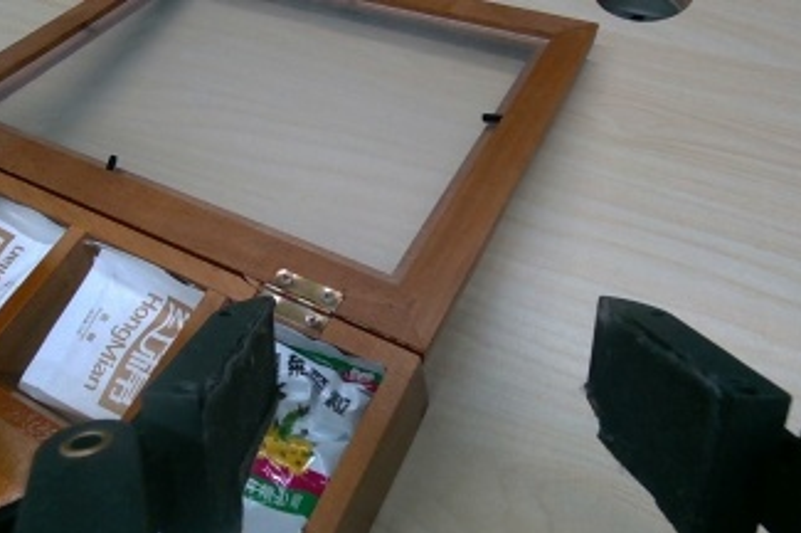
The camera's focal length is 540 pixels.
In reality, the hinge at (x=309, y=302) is 0.015 meters wide.
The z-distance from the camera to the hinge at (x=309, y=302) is 0.160 meters.
